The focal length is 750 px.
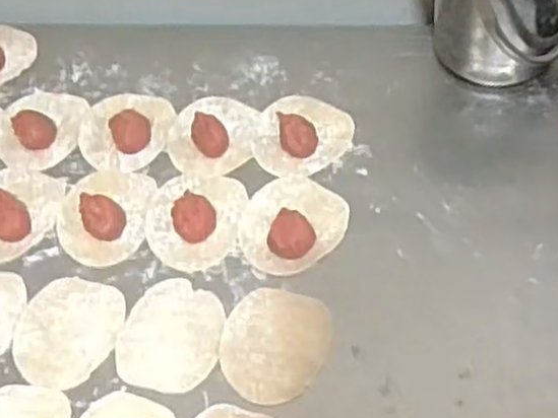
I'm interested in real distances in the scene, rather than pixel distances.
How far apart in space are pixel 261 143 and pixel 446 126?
0.510 feet

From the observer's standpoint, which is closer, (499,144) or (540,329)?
(540,329)

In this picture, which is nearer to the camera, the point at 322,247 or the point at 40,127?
the point at 322,247

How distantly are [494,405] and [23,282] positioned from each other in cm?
35.8

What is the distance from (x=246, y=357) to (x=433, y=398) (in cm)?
13.1

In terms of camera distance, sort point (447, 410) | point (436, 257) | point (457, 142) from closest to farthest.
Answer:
point (447, 410) < point (436, 257) < point (457, 142)

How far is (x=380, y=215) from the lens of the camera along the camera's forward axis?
0.576 meters

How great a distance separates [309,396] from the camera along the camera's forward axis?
50.3cm

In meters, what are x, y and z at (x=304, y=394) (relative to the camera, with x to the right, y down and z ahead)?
(0.017, 0.125, 0.504)

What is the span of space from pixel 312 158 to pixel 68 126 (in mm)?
214

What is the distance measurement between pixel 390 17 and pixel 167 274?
34.5 centimetres

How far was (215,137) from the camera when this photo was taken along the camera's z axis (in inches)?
24.17

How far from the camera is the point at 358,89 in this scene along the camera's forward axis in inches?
25.25

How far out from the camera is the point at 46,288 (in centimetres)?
57.4

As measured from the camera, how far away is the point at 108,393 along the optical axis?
1.716 ft

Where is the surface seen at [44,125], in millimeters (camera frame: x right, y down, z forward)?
(-200, -72, 649)

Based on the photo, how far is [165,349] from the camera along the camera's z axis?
534 mm

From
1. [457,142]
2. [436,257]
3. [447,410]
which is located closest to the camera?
[447,410]

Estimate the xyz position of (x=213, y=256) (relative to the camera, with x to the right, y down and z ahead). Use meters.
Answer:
(-0.049, 0.036, 0.571)

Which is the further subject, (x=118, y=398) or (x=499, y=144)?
(x=499, y=144)

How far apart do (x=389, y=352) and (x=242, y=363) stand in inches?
4.05

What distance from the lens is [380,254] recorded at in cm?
55.9

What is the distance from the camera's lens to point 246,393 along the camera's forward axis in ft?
1.667
